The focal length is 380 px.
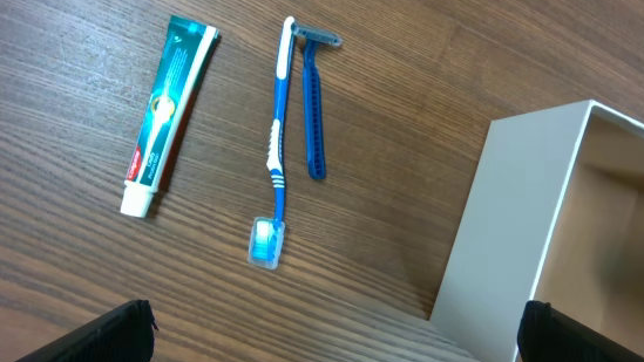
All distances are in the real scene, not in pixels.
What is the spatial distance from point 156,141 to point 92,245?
0.288 ft

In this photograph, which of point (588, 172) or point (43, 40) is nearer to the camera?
point (43, 40)

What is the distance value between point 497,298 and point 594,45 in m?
0.275

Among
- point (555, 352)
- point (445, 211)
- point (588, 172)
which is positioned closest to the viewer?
point (555, 352)

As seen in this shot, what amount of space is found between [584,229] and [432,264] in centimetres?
16.1

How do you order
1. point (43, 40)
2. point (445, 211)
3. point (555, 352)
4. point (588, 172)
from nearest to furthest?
1. point (555, 352)
2. point (43, 40)
3. point (445, 211)
4. point (588, 172)

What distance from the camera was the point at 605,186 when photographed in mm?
354

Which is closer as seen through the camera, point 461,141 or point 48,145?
point 48,145

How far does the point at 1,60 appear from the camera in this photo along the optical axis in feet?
0.856

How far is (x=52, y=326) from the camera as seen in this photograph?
0.877ft

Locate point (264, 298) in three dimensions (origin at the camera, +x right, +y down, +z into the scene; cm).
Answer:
(-4.4, 9.1, 29.5)

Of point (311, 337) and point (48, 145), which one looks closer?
point (48, 145)

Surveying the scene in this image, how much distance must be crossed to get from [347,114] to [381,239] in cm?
10.6

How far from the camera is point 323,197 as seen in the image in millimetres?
303

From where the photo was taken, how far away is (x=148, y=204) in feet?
0.874

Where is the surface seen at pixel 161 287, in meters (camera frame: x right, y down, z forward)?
(-0.117, 0.078, 0.281)

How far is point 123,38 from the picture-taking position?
27.5cm

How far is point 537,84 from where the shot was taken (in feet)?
1.118

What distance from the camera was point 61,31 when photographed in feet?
0.878

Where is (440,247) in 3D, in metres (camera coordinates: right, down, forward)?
(0.102, 0.057, 0.322)

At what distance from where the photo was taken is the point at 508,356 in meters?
0.223

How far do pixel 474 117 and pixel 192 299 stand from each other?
0.898 feet

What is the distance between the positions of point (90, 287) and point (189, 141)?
0.124 m
